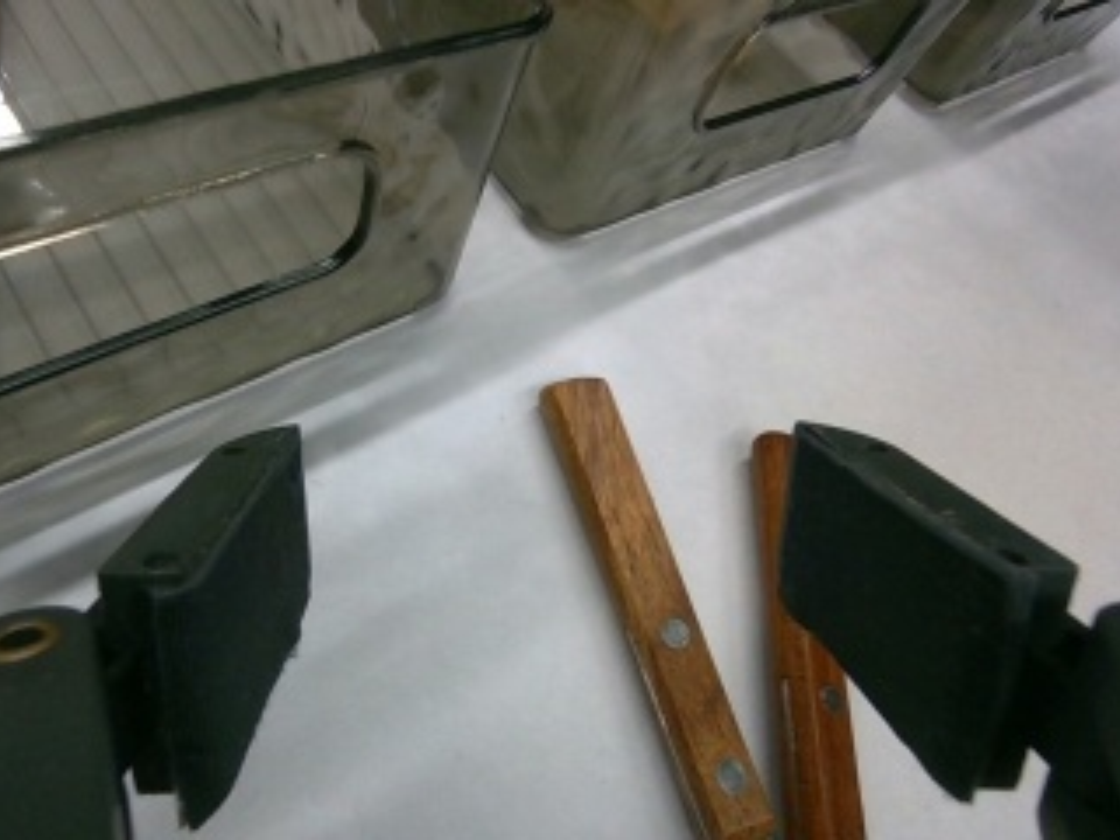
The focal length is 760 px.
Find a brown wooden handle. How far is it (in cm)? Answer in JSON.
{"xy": [719, 785], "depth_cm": 13.5}
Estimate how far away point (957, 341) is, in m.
0.228
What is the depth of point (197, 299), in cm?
16.9
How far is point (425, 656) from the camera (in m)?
0.145
